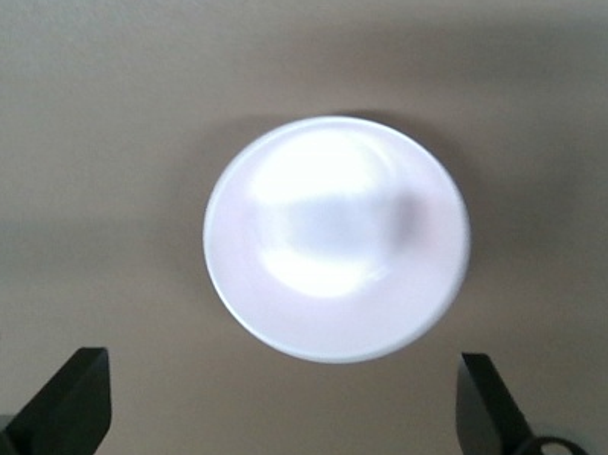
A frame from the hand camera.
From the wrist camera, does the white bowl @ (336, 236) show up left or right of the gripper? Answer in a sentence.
The white bowl @ (336, 236) is positioned to the gripper's right.
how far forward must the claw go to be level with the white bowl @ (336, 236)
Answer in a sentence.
Along the gripper's pointing direction, the white bowl @ (336, 236) lies ahead of the fingertips by 143 millimetres.
